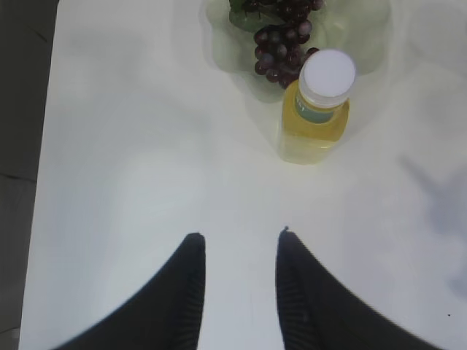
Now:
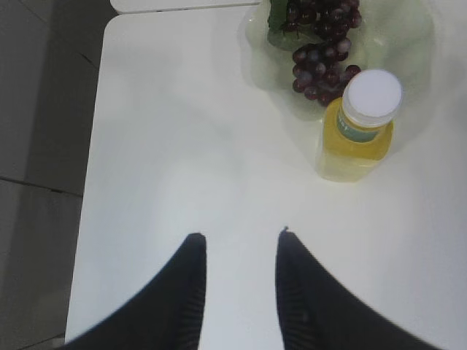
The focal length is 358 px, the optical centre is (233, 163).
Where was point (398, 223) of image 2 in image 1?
[355, 203]
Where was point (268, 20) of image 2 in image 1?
[229, 0]
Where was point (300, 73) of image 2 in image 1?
[262, 55]
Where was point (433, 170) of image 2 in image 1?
[388, 152]
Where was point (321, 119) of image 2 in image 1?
[281, 101]
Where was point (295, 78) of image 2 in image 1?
[257, 60]
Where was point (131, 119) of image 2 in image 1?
[88, 101]
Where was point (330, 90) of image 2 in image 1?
[292, 72]
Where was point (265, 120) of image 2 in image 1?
[227, 103]
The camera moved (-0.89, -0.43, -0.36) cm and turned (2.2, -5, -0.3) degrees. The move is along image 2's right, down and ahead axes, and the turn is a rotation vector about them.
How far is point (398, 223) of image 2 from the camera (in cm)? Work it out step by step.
Match in image 1: (355, 203)
Lens distortion: small
Without the rotation = (355, 203) rotated by (-2.2, 5, 0.3) degrees = (392, 219)
Parallax in x = 392 − 398 = -6 px, too small to triangulate
Estimated depth ≈ 42.9 cm
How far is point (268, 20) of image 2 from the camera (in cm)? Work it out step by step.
Match in image 1: (229, 0)
Lens distortion: small
Without the rotation = (229, 0) rotated by (-2.2, 5, 0.3) degrees = (261, 16)
Parallax in x = 261 − 268 = -7 px, too small to triangulate
Estimated depth ≈ 45.8 cm
